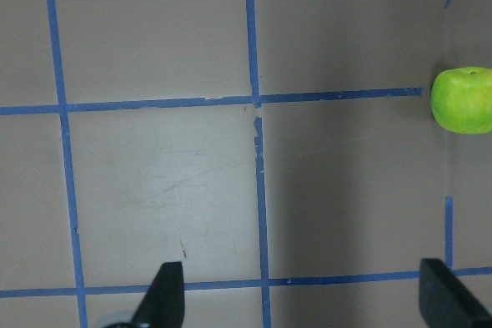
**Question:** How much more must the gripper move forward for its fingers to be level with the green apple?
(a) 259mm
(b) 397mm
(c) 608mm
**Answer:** a

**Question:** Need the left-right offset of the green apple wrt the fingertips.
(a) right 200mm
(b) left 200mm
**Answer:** a

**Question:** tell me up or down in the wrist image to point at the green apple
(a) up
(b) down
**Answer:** a

